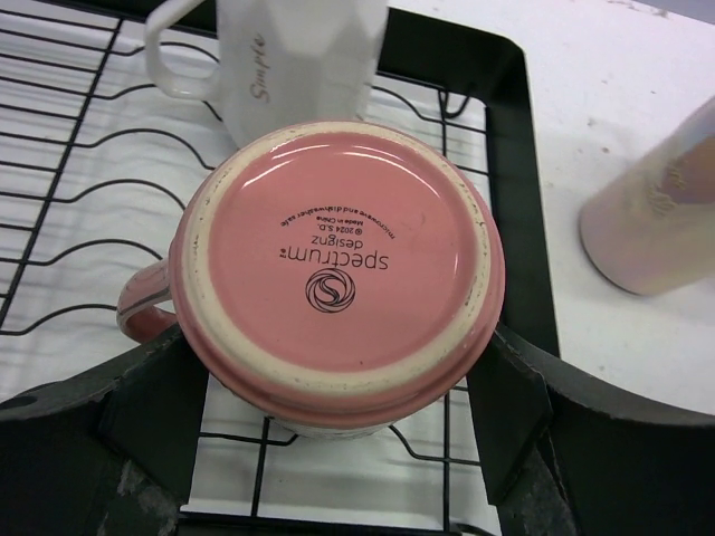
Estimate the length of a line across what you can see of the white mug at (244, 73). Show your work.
Physical size: about 11.9 cm
Edges: (148, 73), (374, 73)
Size in pixels = 374 - 148 = 226 px
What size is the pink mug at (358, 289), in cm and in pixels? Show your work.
Physical size: about 8.0 cm
Edges: (203, 181), (471, 367)
Size in pixels = sqrt((471 - 203)^2 + (367 - 181)^2) = 326 px
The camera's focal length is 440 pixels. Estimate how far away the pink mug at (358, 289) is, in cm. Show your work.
Depth = focal length * physical size / size in pixels = 440 * 8.0 / 326 = 10.8 cm
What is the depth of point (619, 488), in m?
0.059
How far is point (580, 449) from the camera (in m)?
0.068
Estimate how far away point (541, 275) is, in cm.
21.6
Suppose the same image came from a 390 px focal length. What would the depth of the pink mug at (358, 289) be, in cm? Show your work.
Depth = focal length * physical size / size in pixels = 390 * 8.0 / 326 = 9.6 cm
